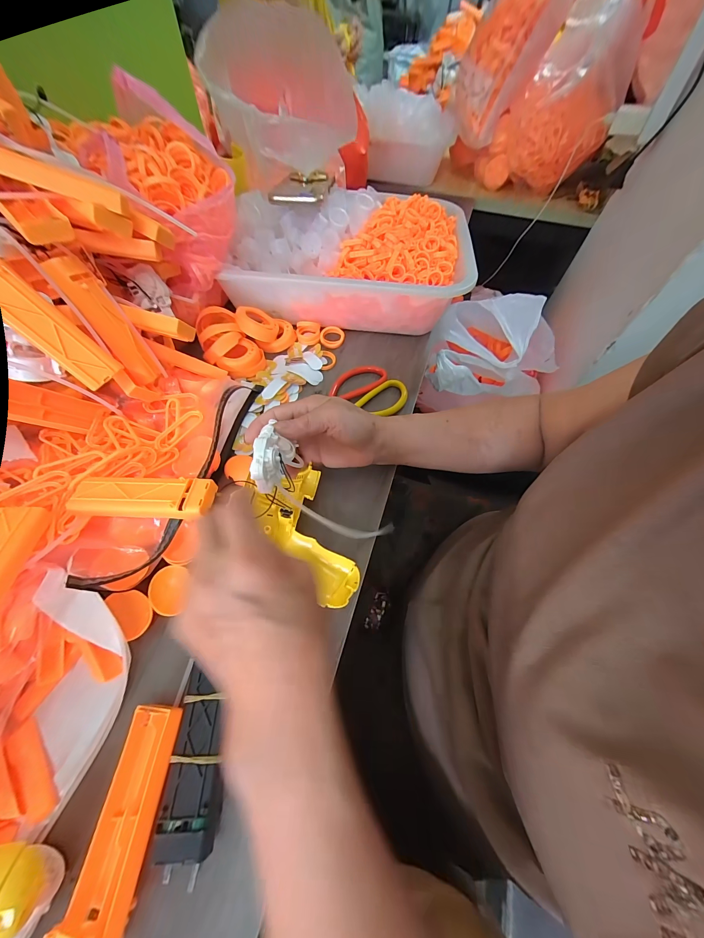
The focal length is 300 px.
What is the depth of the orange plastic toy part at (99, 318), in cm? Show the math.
Edges: (56, 257), (156, 381)
Actual size ~ 15.2 cm
Apparent size = sqrt((156 - 56)**2 + (381 - 257)**2) = 159 px
Distance = focal length * actual size / apparent size = 300 * 15.2 / 159 = 28.7 cm
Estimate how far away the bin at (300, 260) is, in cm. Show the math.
Edges: (232, 242), (477, 273)
Actual size ~ 37.7 cm
Apparent size = sqrt((477 - 232)**2 + (273 - 242)**2) = 247 px
Distance = focal length * actual size / apparent size = 300 * 37.7 / 247 = 45.8 cm
